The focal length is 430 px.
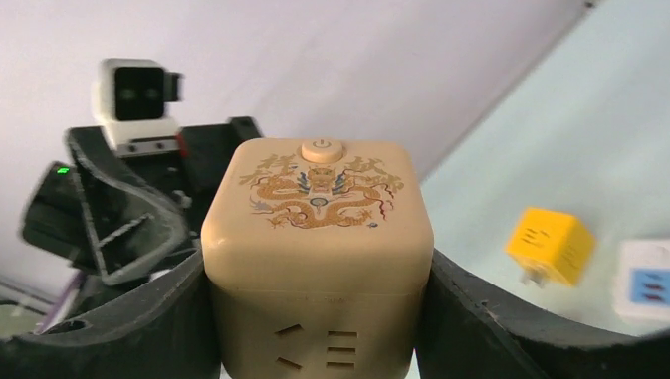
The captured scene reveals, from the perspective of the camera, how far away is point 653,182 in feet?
1.53

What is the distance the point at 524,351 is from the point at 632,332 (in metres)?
0.44

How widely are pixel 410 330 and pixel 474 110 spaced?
0.75 m

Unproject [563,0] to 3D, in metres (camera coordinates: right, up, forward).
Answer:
(0.394, 0.326, 0.752)

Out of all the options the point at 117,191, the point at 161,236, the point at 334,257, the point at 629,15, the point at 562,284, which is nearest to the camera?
the point at 334,257

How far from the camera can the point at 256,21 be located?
62.6 centimetres

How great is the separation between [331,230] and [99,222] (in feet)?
0.68

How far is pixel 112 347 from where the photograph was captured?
0.195 feet

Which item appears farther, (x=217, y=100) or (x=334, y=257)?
(x=217, y=100)

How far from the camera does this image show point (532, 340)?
6.2cm

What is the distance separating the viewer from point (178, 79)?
0.34 metres

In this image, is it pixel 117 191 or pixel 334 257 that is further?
pixel 117 191

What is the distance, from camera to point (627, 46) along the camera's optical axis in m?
0.59

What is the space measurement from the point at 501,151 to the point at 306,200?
60.4cm

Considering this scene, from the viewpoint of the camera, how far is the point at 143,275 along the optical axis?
0.812 ft

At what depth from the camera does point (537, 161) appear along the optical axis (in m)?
0.59

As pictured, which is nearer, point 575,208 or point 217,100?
point 575,208

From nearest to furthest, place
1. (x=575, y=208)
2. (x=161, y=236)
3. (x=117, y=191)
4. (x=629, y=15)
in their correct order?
1. (x=161, y=236)
2. (x=117, y=191)
3. (x=575, y=208)
4. (x=629, y=15)

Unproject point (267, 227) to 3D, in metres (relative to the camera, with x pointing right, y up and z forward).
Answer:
(-0.016, -0.009, 0.099)

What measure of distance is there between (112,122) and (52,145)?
397 mm

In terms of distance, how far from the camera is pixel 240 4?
0.61m

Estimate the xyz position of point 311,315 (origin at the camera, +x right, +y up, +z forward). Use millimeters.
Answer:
(-6, -31, 105)

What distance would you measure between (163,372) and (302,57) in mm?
636
